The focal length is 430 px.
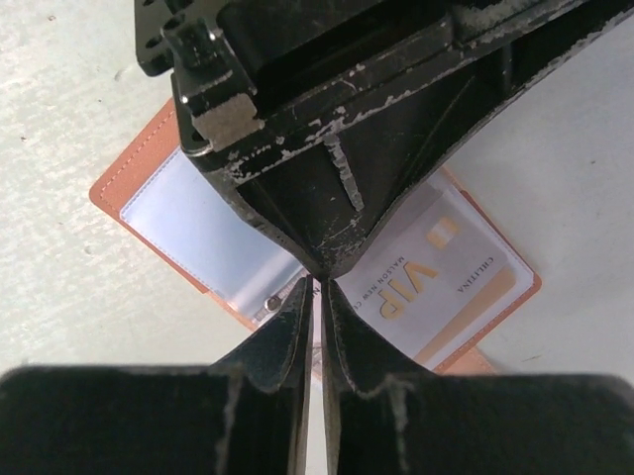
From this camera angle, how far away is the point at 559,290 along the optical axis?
0.627 ft

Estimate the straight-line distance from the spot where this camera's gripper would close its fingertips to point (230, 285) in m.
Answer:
0.045

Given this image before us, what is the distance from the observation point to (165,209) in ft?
0.542

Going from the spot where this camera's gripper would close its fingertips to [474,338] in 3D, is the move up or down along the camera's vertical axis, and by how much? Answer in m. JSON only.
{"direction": "down", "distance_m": 0.030}

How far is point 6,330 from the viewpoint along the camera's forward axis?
174 mm

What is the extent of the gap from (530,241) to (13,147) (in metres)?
0.207

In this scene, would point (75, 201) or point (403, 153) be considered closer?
point (403, 153)

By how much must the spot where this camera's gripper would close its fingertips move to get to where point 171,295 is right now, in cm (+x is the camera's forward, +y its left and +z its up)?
(2.7, 5.9, -0.7)

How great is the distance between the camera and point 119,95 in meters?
0.151

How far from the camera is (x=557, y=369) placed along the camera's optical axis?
205 mm

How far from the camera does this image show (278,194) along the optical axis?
105mm

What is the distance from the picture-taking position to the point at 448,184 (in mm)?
171

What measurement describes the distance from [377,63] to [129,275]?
0.459 ft

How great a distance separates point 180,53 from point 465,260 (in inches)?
5.92

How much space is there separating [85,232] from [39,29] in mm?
72

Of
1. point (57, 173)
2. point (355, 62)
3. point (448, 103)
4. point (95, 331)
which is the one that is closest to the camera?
point (355, 62)

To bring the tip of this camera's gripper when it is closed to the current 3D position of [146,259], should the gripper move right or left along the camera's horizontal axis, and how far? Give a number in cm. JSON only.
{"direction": "left", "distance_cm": 6.8}

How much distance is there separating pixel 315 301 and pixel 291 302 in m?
0.040

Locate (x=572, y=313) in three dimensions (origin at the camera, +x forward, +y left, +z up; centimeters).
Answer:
(19.5, -11.8, -3.5)

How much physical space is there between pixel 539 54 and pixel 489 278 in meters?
0.118

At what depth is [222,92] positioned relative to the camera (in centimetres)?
6.4

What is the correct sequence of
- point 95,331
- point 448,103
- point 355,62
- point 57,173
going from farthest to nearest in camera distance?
point 95,331 > point 57,173 > point 448,103 > point 355,62

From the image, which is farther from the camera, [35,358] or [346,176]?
[35,358]

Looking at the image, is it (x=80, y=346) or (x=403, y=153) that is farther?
(x=80, y=346)

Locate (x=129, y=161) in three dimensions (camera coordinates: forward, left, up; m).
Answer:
(0.158, 0.070, 0.028)

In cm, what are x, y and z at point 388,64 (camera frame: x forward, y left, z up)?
(7.1, -1.2, 2.9)

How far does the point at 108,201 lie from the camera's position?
16.2 centimetres
